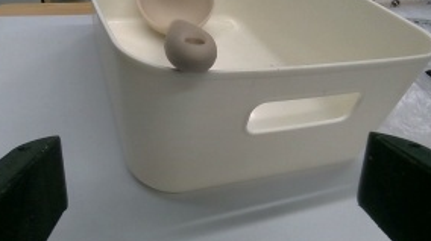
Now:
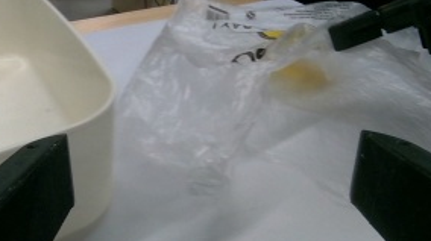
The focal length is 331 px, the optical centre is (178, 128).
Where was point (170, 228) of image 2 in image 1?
hidden
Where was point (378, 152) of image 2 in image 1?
on the gripper
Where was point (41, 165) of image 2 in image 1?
on the gripper
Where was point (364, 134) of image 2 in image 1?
on the gripper
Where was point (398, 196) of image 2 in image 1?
on the gripper
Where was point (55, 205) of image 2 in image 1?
on the gripper
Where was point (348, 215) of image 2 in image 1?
out of view
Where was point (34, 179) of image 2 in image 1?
on the gripper
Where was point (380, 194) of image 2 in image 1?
on the gripper
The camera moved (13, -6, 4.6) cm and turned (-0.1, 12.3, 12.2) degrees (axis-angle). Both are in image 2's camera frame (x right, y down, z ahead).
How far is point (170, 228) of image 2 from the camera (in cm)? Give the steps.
Match in image 1: hidden, so can't triangulate
Depth ≈ 22.4 cm
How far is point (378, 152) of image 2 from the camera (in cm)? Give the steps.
Match in image 1: it moves with the camera, so can't triangulate
Depth ≈ 8.8 cm
